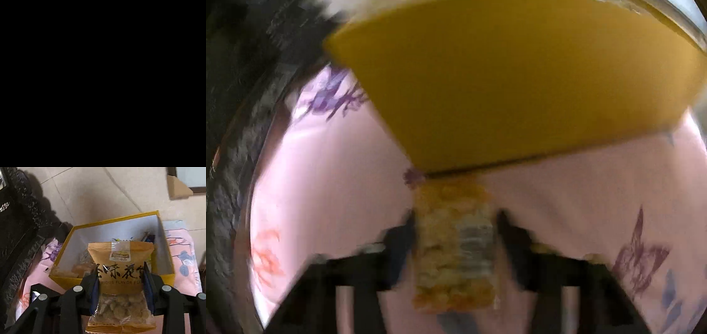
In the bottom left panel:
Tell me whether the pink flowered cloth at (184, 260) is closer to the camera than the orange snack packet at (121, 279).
no
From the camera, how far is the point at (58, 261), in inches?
From where the picture was taken, the point at (58, 261) is about 14.8 inches away.
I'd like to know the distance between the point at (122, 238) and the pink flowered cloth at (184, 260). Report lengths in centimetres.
The straight-line distance between the point at (122, 238) and the pink flowered cloth at (184, 260) is 24.2 centimetres.
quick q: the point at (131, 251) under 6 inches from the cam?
yes
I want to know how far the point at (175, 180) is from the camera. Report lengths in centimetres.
Seen from the camera, the point at (175, 180) lies at a depth of 29.0 centimetres.
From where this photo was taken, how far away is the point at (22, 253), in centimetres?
From the lens, the point at (22, 253) is about 54.1 centimetres away.
